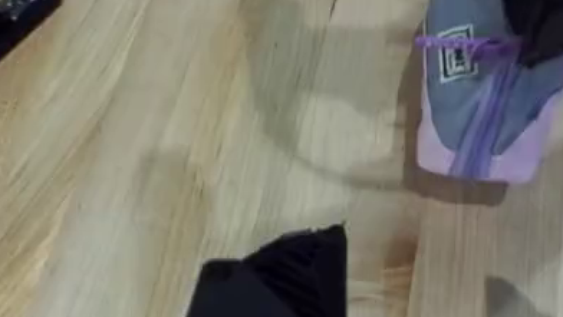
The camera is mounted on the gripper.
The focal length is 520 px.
The depth of the bag at (489,95) is 26.7 cm.
In this image, the depth of the spot at pixel (476,287) is roughly 31.0 cm.
Of the spot at pixel (553,207) and the spot at pixel (108,122), the one nearer the lens is the spot at pixel (553,207).
By my estimate, the spot at pixel (53,165) is 37.5 cm from the camera.
The estimated depth of the spot at pixel (185,271) from the camera is 33.5 cm.
Measured from the camera, the spot at pixel (194,190) is 35.7 cm away.
The camera's distance to the spot at pixel (25,15) comes out to 41.5 cm.
The 3D distance between the bag at (489,95) and the spot at pixel (53,165) comes to 28.4 cm.
